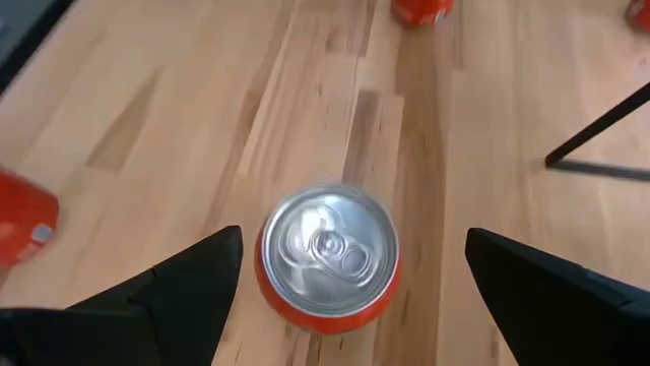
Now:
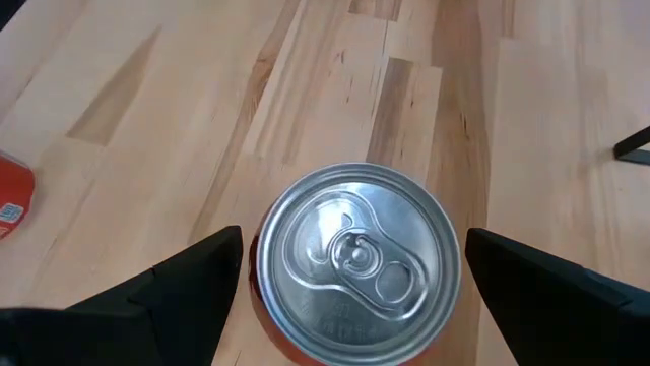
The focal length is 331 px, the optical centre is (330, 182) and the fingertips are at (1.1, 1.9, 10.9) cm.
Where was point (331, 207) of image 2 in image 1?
[312, 214]
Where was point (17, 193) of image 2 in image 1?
[45, 216]
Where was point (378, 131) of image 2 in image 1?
[352, 152]
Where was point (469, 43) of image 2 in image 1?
[426, 74]
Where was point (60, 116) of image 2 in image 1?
[78, 148]
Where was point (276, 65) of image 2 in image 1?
[263, 99]
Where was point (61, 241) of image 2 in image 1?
[83, 255]
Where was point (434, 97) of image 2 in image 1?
[398, 121]
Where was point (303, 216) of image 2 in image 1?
[292, 220]
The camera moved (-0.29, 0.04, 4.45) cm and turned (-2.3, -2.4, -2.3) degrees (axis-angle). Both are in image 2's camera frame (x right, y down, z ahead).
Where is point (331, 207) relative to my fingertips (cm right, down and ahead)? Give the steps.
Match in image 1: (312, 214)
Lens distortion: small
Corrected for the turn = (312, 214) rotated by (2.3, 2.4, 2.3) degrees = (325, 200)
Parallax in y = 200 - 207 = -7 px, too small to triangulate
Depth ≈ 9.0 cm
Right of the camera = (x - centre x) · depth / focal length = (331 - 330) · 9.0 / 331 = 0.0 cm
Down from the camera = (y - centre y) · depth / focal length = (207 - 182) · 9.0 / 331 = 0.7 cm
From the fingertips = (right, down, depth) - fingertips = (0.0, 0.7, 9.0) - (1.1, 1.9, 10.9) = (-1.1, -1.2, -1.9) cm
Between the fingers? maybe
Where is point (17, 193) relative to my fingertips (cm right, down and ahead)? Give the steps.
Match in image 1: (45, 216)
Lens distortion: small
Corrected for the turn = (45, 216) rotated by (2.3, 2.4, 2.3) degrees = (68, 191)
Parallax in x = 68 - 17 = 51 px
Pixels from centre = 68 - 330 = -262 px
Depth = (focal length · move right - pixels from centre · move ahead) / parallax = (331 · (-0.29) - (-262) · 4.45) / 51 = (-95.99 - (-1165.9)) / 51 = 1069.91 / 51 = 21.0 cm
Right of the camera ≈ -20.2 cm
Down from the camera ≈ 0.7 cm
From the fingertips = (right, down, depth) - fingertips = (-20.2, 0.7, 21.0) - (1.1, 1.9, 10.9) = (-21.3, -1.2, 10.1) cm
Between the fingers? no
